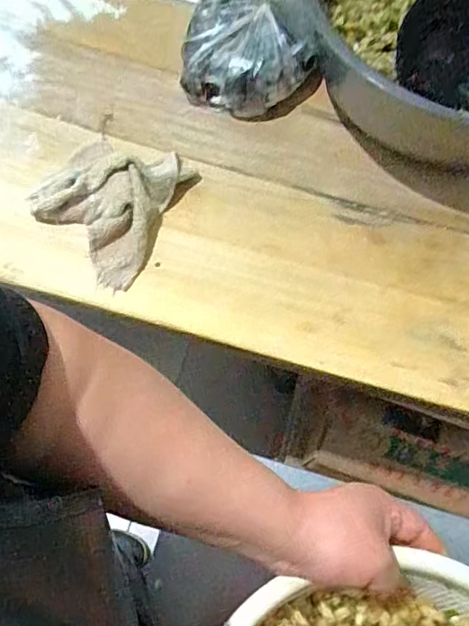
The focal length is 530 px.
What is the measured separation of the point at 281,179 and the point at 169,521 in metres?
0.540

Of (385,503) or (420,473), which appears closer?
(385,503)

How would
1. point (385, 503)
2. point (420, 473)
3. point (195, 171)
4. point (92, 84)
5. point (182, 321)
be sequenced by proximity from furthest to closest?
1. point (420, 473)
2. point (92, 84)
3. point (195, 171)
4. point (182, 321)
5. point (385, 503)

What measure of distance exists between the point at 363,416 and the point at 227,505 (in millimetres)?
740

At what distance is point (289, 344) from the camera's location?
0.646 metres

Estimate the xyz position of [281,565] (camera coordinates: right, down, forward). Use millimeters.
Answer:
(31, 164, 335)

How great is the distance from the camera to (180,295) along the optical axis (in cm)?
67.3

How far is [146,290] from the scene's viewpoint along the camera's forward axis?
2.209ft

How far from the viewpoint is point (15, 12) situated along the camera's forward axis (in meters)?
0.895

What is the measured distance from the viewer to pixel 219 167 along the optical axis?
761mm

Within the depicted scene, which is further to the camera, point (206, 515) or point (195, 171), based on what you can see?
point (195, 171)

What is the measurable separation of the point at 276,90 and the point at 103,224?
0.307 m

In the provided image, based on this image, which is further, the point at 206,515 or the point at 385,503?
the point at 385,503

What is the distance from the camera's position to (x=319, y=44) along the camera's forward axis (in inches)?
30.12

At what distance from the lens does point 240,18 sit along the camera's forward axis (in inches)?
29.13

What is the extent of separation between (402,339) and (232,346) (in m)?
0.210

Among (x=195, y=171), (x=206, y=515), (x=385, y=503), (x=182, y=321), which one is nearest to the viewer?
(x=206, y=515)

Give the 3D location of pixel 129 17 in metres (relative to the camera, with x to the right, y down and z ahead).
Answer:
(-0.168, -0.468, 0.857)

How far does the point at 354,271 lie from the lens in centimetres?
68.8

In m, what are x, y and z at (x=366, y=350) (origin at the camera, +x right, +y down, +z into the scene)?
(0.161, 0.047, 0.651)

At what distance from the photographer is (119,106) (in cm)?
81.5

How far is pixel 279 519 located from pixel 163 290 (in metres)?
0.402

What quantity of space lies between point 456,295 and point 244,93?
15.66 inches
